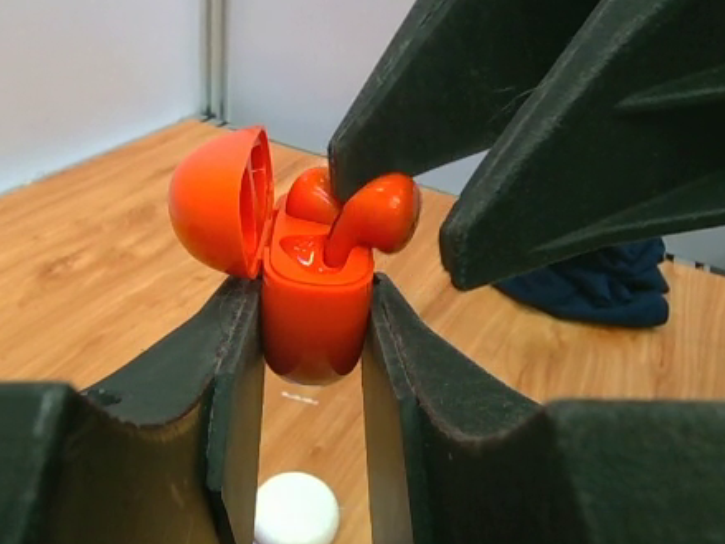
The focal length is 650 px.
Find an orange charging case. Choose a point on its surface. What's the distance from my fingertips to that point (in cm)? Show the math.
Where the fingertips would meet: pixel (314, 281), depth: about 14.9 cm
Orange charging case: pixel (228, 220), depth: about 11.0 cm
Ahead = object depth - fingertip depth = 11.0 - 14.9 = -3.9 cm
Right of the fingertips: about -1.4 cm
Down from the fingertips: about -1.5 cm
Distance = sqrt(ahead^2 + right^2 + down^2) = sqrt((-3.9)^2 + (-1.4)^2 + (-1.5)^2) = 4.4 cm
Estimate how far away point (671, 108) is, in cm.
10.0
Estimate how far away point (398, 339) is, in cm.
9.9
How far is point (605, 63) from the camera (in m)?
0.091
